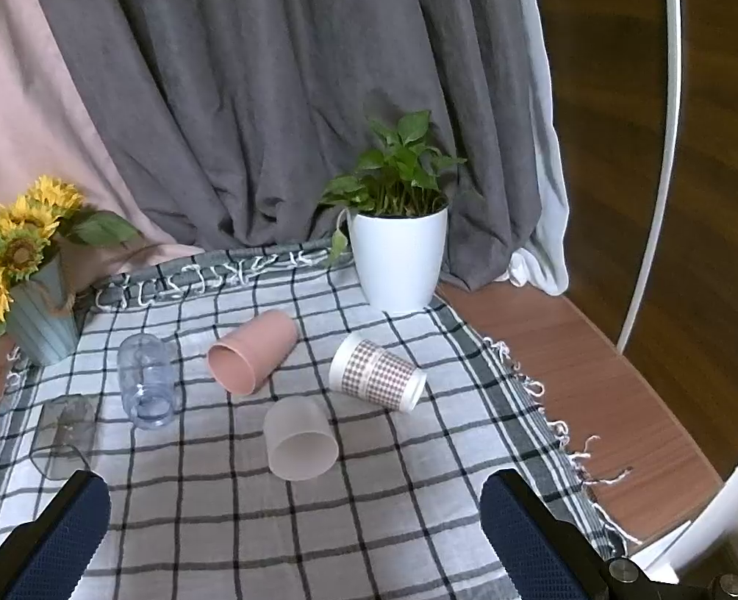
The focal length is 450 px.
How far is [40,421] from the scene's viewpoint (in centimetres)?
47.1

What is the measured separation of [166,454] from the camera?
444 mm

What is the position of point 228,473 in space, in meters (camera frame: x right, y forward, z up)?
(-0.142, 0.427, -0.179)

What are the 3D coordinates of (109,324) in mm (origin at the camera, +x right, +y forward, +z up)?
(-426, 661, -35)

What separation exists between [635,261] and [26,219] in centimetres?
81.5

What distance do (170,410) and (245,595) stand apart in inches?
9.77

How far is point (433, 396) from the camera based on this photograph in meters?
0.516

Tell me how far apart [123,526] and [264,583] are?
0.532 ft

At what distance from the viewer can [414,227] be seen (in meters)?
0.569

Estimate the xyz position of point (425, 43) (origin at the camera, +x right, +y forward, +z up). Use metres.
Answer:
(0.092, 0.560, 0.359)

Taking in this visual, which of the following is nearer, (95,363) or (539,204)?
(95,363)

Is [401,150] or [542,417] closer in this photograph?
[542,417]

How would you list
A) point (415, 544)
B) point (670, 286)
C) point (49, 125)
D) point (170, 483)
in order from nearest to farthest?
point (415, 544), point (170, 483), point (670, 286), point (49, 125)

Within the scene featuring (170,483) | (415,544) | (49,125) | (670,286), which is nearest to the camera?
(415,544)

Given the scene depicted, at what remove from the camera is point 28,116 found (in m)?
0.490

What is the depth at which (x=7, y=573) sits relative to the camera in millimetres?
51

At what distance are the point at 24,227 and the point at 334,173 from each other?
0.493 meters

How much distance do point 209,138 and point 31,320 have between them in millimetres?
381

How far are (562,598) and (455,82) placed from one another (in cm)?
61.9

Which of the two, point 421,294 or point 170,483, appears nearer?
point 170,483

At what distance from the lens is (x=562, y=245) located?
0.666m

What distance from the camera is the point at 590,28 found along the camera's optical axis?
0.473 meters

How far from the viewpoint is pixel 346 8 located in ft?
1.778
